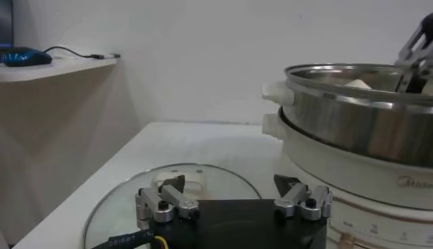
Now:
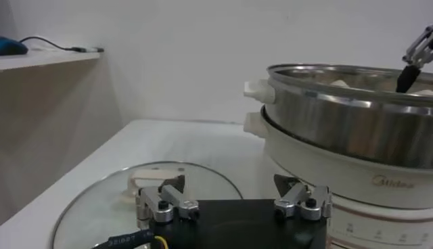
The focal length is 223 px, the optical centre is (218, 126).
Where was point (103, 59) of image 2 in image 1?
[120, 64]
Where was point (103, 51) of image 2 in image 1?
[119, 56]
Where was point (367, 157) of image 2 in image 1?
[390, 159]
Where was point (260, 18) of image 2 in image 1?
[273, 18]
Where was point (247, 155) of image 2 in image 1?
[264, 155]
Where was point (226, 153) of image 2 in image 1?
[243, 153]
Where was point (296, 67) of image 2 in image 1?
[313, 67]
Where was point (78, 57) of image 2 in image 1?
[96, 64]
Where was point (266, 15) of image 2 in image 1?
[280, 14]
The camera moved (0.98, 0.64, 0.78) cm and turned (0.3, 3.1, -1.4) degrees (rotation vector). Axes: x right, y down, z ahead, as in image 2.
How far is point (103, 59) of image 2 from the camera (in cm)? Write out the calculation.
In image 1: (120, 64)
Lens distortion: small
With the camera's turn undone = (120, 64) rotated by (-0.3, -3.1, 1.4) degrees = (107, 61)
Shift in x = 107 - 103 = 4 px, too small to triangulate
Estimated depth ~ 68.7 cm
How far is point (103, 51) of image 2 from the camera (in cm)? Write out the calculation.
In image 1: (119, 56)
Lens distortion: small
With the camera's turn undone = (119, 56) rotated by (-0.3, -3.1, 1.4) degrees = (106, 53)
Shift in x = 106 - 103 = 3 px, too small to triangulate
Estimated depth ~ 67.8 cm
